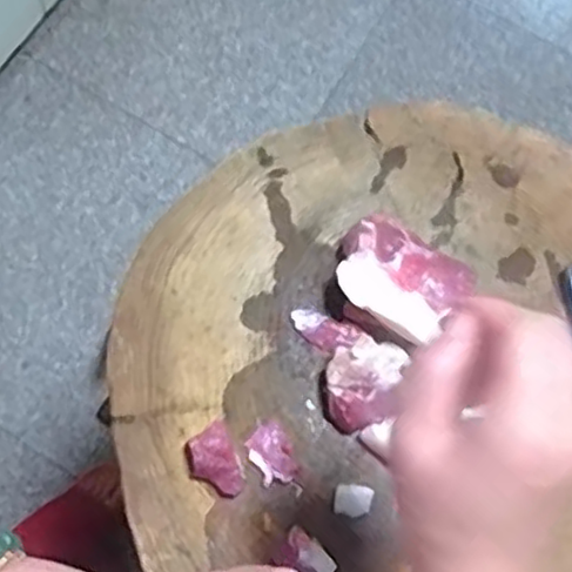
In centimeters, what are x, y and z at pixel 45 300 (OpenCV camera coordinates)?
(-43.7, 2.6, 138.1)

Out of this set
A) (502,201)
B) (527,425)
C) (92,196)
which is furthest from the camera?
(92,196)

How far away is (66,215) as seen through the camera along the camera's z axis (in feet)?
4.650

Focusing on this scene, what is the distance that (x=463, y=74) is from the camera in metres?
1.567

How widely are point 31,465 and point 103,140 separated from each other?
618mm

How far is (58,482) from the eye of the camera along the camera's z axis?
125.4 cm

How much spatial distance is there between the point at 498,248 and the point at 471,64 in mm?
1100

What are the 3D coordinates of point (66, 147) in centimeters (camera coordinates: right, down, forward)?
(-42.7, -26.9, 146.6)

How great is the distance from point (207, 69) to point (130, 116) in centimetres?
18.1

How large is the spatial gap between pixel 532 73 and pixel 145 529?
1.360m

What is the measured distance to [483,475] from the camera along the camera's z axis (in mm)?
295

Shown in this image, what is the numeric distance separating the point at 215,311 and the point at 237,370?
45 millimetres

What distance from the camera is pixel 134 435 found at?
0.526 metres

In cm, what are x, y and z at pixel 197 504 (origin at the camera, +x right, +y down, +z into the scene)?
(-5.9, 14.4, 51.6)

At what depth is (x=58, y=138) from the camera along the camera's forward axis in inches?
57.81

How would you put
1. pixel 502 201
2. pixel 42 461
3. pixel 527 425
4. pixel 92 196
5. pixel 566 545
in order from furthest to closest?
pixel 92 196
pixel 42 461
pixel 502 201
pixel 566 545
pixel 527 425

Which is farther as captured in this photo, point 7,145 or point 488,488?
point 7,145

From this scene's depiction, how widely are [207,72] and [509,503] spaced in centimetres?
135.1

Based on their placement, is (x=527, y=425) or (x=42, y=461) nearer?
(x=527, y=425)

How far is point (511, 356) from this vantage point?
29.6 cm

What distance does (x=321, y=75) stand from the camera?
1541 millimetres

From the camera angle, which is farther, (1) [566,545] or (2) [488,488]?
(1) [566,545]

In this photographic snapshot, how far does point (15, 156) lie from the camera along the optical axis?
1.454 metres
